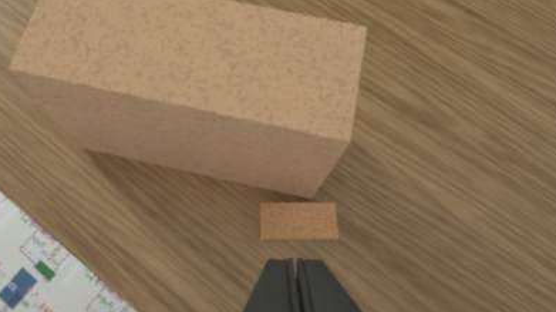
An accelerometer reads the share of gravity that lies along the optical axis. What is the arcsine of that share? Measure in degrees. 72°
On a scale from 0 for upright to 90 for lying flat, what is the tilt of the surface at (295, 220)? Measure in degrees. 90°
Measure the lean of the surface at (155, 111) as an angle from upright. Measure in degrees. 0°
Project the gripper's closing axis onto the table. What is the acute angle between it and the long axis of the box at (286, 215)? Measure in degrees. 1°
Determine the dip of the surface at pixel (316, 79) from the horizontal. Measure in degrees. 0°
